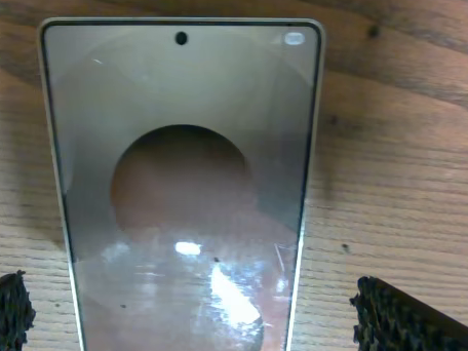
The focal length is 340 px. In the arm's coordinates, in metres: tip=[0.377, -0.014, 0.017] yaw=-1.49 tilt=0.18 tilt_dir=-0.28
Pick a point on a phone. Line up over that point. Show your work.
Phone: pixel (183, 94)
Where the gripper would land: (193, 256)
Gap right in the picture ≈ -0.004 m
Gap up in the picture ≈ 0.054 m
Picture right, in the arm's axes = (cos(yaw), sin(yaw)) = (cos(-1.49), sin(-1.49)) = (0.081, -0.997)
Picture up, in the arm's axes = (-sin(yaw), cos(yaw)) = (0.997, 0.081)
Move = gap right * picture right + gap up * picture up = -0.004 * (0.081, -0.997) + 0.054 * (0.997, 0.081) = (0.054, 0.008) m
Target = tip + move = (0.377, -0.014) + (0.054, 0.008) = (0.431, -0.006) m
Length of the move = sqrt(0.054^2 + 0.008^2) = 0.055 m
Lined up to begin with (within 0.02 m)? 0.055 >= 0.02, so no
